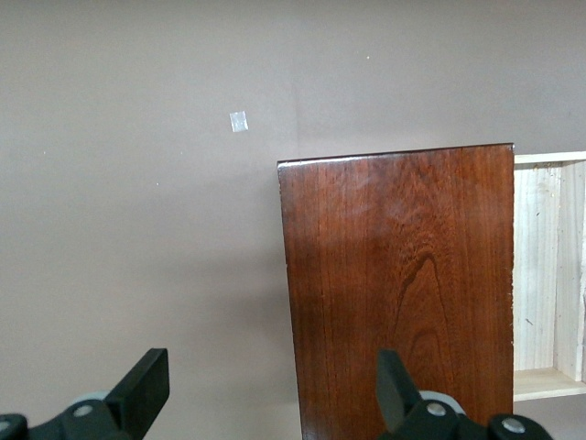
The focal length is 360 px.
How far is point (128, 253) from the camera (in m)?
0.59
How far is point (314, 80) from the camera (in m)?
0.56
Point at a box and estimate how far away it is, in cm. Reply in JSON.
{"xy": [403, 293], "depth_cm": 39.7}
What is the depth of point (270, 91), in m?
0.56
